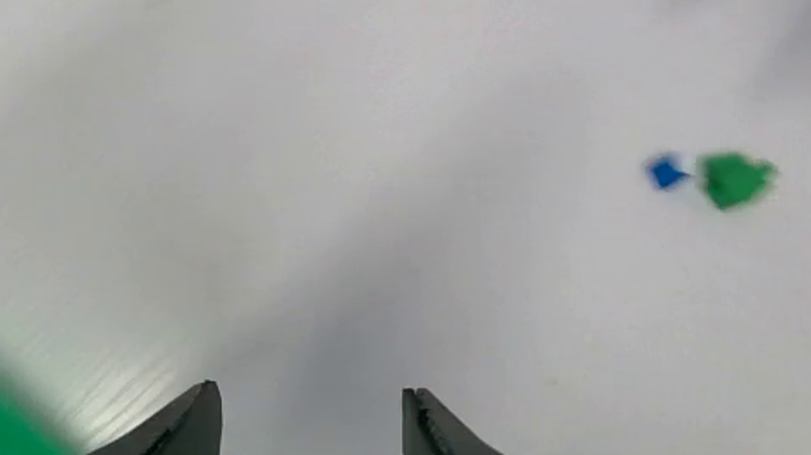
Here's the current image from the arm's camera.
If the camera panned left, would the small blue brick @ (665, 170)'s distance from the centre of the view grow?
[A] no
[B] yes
B
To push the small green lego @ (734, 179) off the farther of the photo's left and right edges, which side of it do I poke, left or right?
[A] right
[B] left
A
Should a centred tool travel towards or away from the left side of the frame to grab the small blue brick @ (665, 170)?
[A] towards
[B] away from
B
